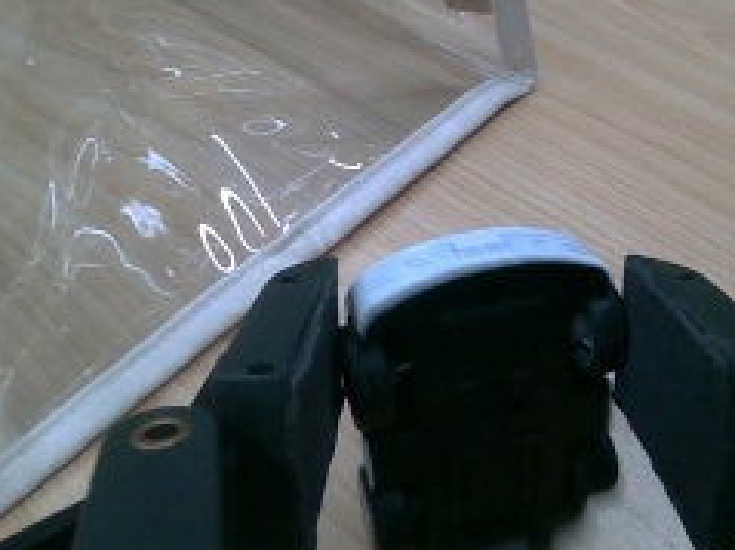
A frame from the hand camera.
**Compute the depth of the point at (x=447, y=133) in camera coordinates. A rough figure will do. Answer in a sentence.**
From the look of it, the point at (x=447, y=133) is 199 mm from the camera.

**Is the small toy car at (x=468, y=268) less than 70 mm out from the lens? Answer yes or no.**
No.

**The small toy car at (x=468, y=268) from the point at (x=447, y=133), distance? A rough figure will do. Reply in plain English.**
Straight-line distance, the small toy car at (x=468, y=268) to the point at (x=447, y=133): 117 mm.

**nearer the camera? the point at (x=515, y=407) or the point at (x=407, y=10)
Answer in a sentence.**
Of the point at (x=515, y=407) and the point at (x=407, y=10), the lower depth value goes to the point at (x=515, y=407).

**How much distance separates the camera from the point at (x=321, y=78)? A rough figure will do. Answer in a sentence.**
From the viewpoint of this photo, the point at (x=321, y=78) is 231 mm away.

**How far away from the viewer does the point at (x=250, y=542) sit? A rough figure will do. Answer in a sentence.**
From where the picture was taken, the point at (x=250, y=542) is about 75 mm away.

**Pick the nearer of the point at (x=604, y=520) and the point at (x=121, y=351). Answer in a sentence.**
From the camera's viewpoint, the closer of the point at (x=604, y=520) and the point at (x=121, y=351) is the point at (x=604, y=520).

